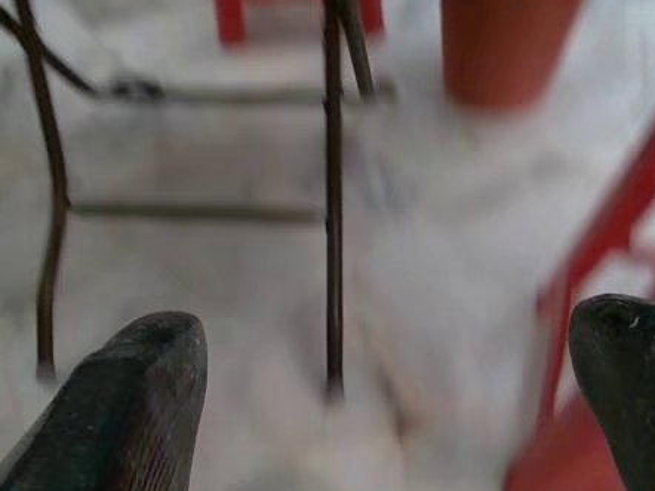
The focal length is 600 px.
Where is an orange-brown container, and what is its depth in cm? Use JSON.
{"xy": [504, 24], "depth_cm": 84.9}
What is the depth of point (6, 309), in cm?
88.2
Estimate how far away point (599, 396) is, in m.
0.10
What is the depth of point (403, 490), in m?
0.76
